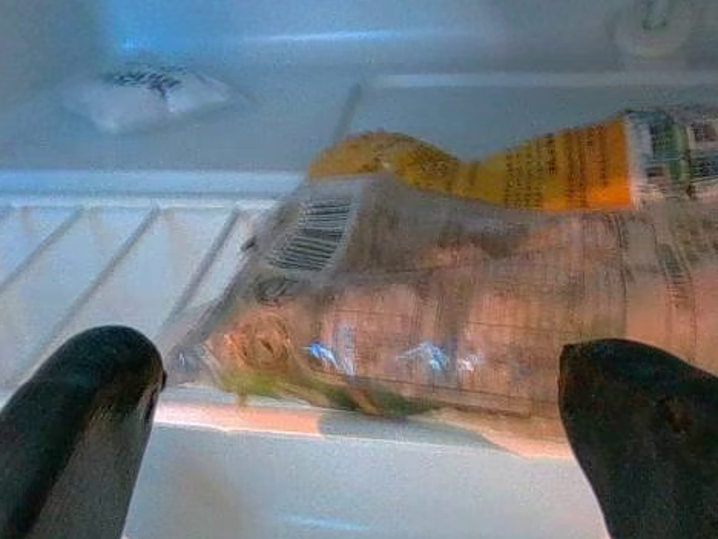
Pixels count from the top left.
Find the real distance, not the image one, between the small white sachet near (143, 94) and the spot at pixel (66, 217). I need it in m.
About 0.082 metres
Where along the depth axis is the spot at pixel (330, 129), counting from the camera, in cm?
About 27.5 centimetres
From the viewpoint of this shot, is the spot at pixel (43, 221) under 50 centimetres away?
Yes
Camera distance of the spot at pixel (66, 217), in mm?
About 228 millimetres
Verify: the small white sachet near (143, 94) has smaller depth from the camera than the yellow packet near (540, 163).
No
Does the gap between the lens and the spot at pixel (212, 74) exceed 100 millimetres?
Yes
